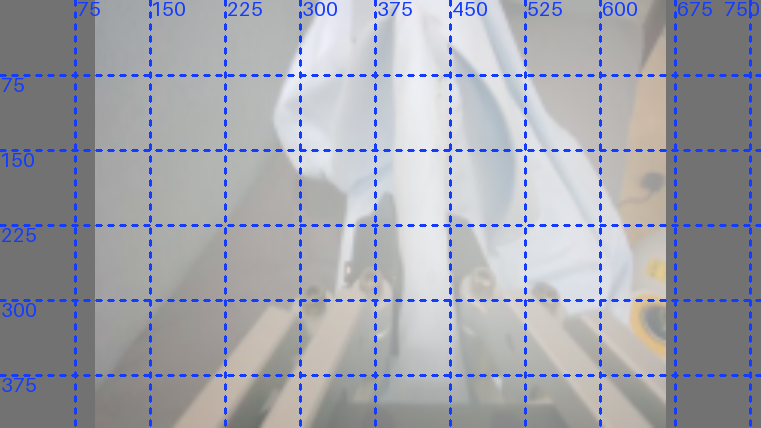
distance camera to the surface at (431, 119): 116 mm.
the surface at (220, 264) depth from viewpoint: 493 mm.
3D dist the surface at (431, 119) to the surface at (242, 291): 427 mm.
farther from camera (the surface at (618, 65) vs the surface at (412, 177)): The surface at (618, 65).
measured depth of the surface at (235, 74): 523 mm.
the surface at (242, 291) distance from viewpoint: 453 mm.
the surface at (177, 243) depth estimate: 499 mm.
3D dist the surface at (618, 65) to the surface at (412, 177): 629 mm.
